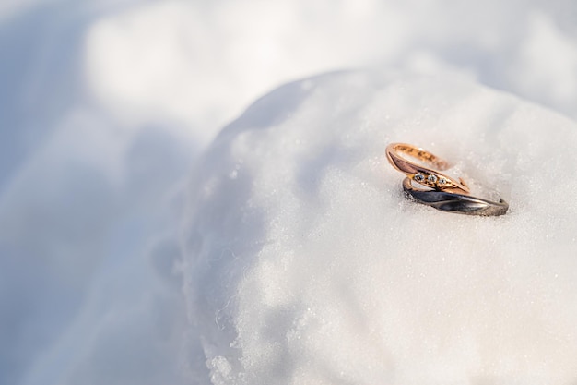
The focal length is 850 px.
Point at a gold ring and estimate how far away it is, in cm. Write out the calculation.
Location: (422, 171)
Endpoints: (386, 148), (468, 192)
Apparent size = sqrt((468 - 386)**2 + (192 - 148)**2) = 93 px
Real size ~ 1.8 cm
Distance = focal length * real size / apparent size = 850 * 1.8 / 93 = 16.5 cm
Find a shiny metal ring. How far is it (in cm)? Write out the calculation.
Location: (454, 201)
Endpoints: (403, 189), (506, 211)
Apparent size = sqrt((506 - 403)**2 + (211 - 189)**2) = 105 px
Real size ~ 2.0 cm
Distance = focal length * real size / apparent size = 850 * 2.0 / 105 = 16.2 cm
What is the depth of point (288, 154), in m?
0.174
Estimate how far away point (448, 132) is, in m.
0.175
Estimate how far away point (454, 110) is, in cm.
17.7
